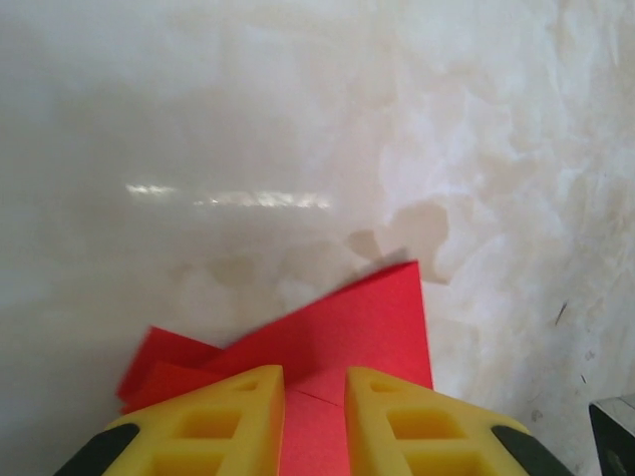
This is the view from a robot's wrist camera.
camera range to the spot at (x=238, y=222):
8.2 centimetres
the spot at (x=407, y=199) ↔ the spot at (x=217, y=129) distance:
5.7 centimetres
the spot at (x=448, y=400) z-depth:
7.2 centimetres
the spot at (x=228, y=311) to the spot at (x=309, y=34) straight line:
6.2 centimetres
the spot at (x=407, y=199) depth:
11.0 centimetres
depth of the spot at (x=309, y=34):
8.4 centimetres
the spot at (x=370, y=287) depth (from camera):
10.4 centimetres
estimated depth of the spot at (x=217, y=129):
7.6 centimetres
